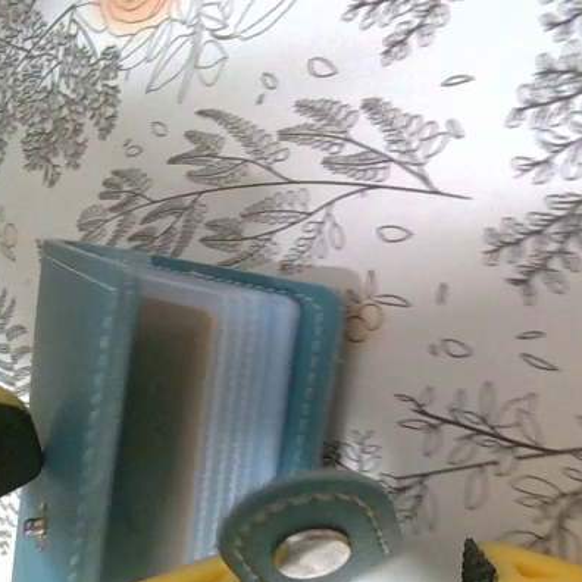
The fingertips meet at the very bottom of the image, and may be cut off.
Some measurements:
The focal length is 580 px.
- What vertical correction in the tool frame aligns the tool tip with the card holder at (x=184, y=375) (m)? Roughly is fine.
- Up: 0.03 meters
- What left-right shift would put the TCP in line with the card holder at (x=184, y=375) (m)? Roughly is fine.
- Left: 0.03 meters
